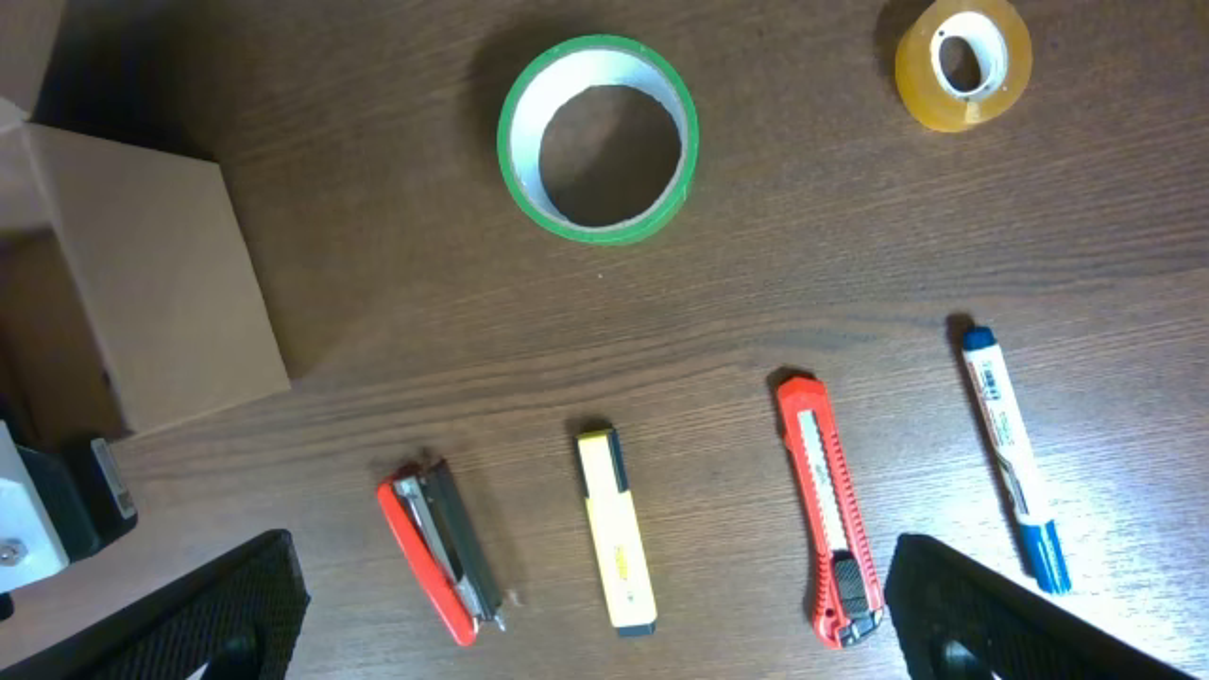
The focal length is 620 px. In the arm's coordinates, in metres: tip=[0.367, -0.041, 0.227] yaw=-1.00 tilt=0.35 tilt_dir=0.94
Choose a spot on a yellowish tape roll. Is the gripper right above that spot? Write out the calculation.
Yellowish tape roll: at (964, 61)
Spot straight below the gripper: (660, 358)
Gap right in the image: about 0.143 m
Gap up in the image: about 0.146 m
Image right, in the arm's axes = (cos(yaw), sin(yaw)) = (cos(-1.00), sin(-1.00)) = (0.540, -0.841)
Image up, in the arm's axes = (-sin(yaw), cos(yaw)) = (0.841, 0.540)
Move = gap right * image right + gap up * image up = 0.143 * (0.540, -0.841) + 0.146 * (0.841, 0.540) = (0.200, -0.041) m
New position = tip + move = (0.367, -0.041) + (0.200, -0.041) = (0.567, -0.082) m
Length of the move = sqrt(0.200^2 + (-0.041)^2) = 0.204 m
Lined up (within 0.02 m)? 0.204 >= 0.02, so no
